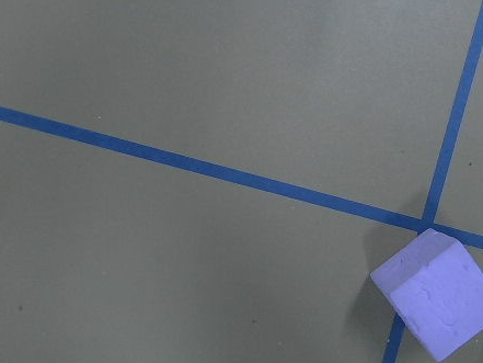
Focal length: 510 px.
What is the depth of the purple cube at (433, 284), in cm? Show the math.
Physical size ≈ 7.6 cm
Opposite edges: (405, 246), (472, 336)
Apparent size = sqrt((472 - 405)^2 + (336 - 246)^2) = 112 px
Depth = focal length * physical size / apparent size = 510 * 7.6 / 112 = 34.6 cm
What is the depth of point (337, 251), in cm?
38.8
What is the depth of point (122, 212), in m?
0.377
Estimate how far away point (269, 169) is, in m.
0.383
